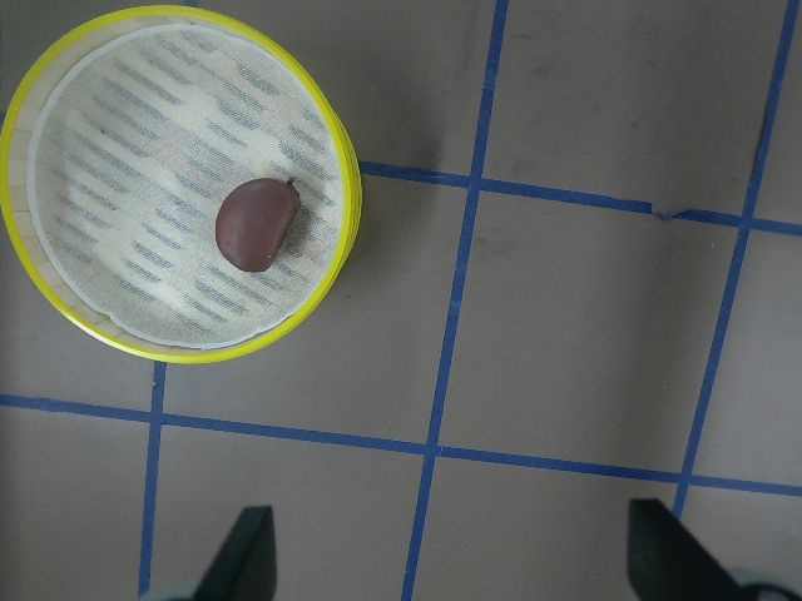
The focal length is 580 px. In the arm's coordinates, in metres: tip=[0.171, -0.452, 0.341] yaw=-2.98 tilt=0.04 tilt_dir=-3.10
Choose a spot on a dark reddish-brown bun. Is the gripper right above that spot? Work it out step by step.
Dark reddish-brown bun: pixel (256, 224)
Where the gripper would land: (403, 321)
Gap right in the image ≈ -0.098 m
Gap up in the image ≈ 0.084 m
Image right, in the arm's axes = (cos(yaw), sin(yaw)) = (cos(-2.98), sin(-2.98)) = (-0.987, -0.161)
Image up, in the arm's axes = (-sin(yaw), cos(yaw)) = (0.161, -0.987)
Move = gap right × image right + gap up × image up = -0.098 × (-0.987, -0.161) + 0.084 × (0.161, -0.987) = (0.110, -0.067) m
Target = tip + move = (0.171, -0.452) + (0.110, -0.067) = (0.281, -0.519) m
Distance to move = √(0.110² + (-0.067)²) = 0.129 m
Lined up (within 0.02 m)? 0.129 ≥ 0.02, so no
